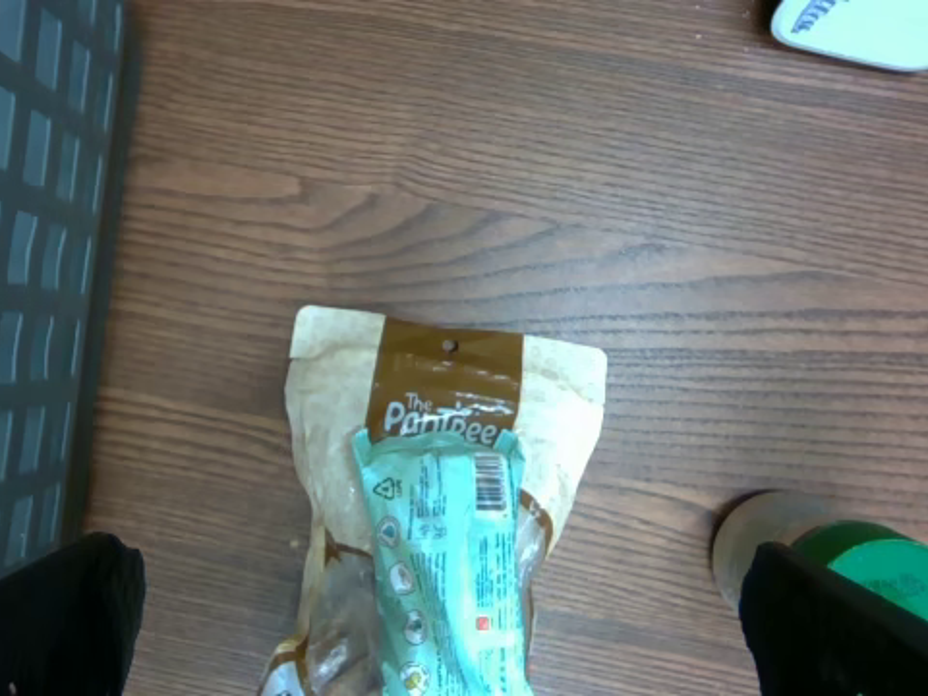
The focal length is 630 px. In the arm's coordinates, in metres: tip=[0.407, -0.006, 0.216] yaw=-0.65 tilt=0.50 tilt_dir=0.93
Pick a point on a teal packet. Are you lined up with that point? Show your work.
Teal packet: at (439, 480)
Going straight down, the gripper lands at: (435, 443)
Offset right in the picture ≈ 0.002 m
Offset up in the picture ≈ -0.015 m
Picture right, in the arm's axes = (cos(yaw), sin(yaw)) = (cos(-0.65), sin(-0.65)) = (0.796, -0.605)
Picture up, in the arm's axes = (-sin(yaw), cos(yaw)) = (0.605, 0.796)
Move = offset right × picture right + offset up × picture up = 0.002 × (0.796, -0.605) + (-0.015) × (0.605, 0.796) = (-0.007, -0.013) m
Target = tip + move = (0.407, -0.006) + (-0.007, -0.013) = (0.400, -0.019) m
Distance to move = √((-0.007)² + (-0.013)²) = 0.015 m
Lined up (within 0.02 m)? 0.015 < 0.02, so yes
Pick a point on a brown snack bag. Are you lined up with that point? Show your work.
Brown snack bag: at (397, 377)
Going straight down, the gripper lands at: (435, 443)
Offset right in the picture ≈ -0.018 m
Offset up in the picture ≈ 0.029 m
Picture right, in the arm's axes = (cos(yaw), sin(yaw)) = (cos(-0.65), sin(-0.65)) = (0.796, -0.605)
Picture up, in the arm's axes = (-sin(yaw), cos(yaw)) = (0.605, 0.796)
Move = offset right × picture right + offset up × picture up = -0.018 × (0.796, -0.605) + 0.029 × (0.605, 0.796) = (0.003, 0.034) m
Target = tip + move = (0.407, -0.006) + (0.003, 0.034) = (0.410, 0.028) m
Distance to move = √(0.003² + 0.034²) = 0.034 m
Lined up (within 0.02 m)? 0.034 ≥ 0.02, so no
